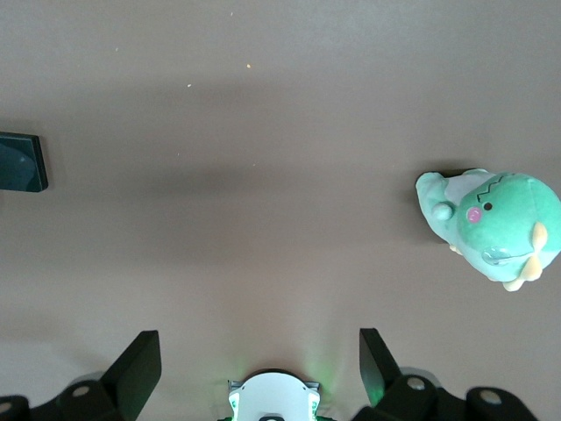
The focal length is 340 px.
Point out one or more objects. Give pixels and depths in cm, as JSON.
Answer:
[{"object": "phone", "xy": [22, 161], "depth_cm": 48.0}]

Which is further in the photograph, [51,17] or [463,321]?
[463,321]

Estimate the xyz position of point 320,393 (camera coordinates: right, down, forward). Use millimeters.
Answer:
(79, 380, 705)

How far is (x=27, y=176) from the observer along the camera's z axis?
0.490 metres

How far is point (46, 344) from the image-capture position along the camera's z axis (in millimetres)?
659

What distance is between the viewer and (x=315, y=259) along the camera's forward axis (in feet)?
1.844

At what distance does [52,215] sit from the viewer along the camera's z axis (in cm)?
53.6

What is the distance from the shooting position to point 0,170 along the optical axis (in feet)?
1.595

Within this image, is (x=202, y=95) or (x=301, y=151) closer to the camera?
(x=202, y=95)

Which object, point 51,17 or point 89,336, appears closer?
point 51,17

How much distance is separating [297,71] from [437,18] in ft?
0.593

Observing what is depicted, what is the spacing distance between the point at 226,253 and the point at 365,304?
0.262 metres

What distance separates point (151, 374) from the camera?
139 millimetres

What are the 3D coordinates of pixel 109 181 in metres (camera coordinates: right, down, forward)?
(-0.262, -0.045, 0.510)

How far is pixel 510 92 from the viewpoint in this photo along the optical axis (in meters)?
0.445

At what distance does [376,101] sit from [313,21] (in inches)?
5.08

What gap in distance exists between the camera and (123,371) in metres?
0.115

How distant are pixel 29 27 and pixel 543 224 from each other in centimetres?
63.1
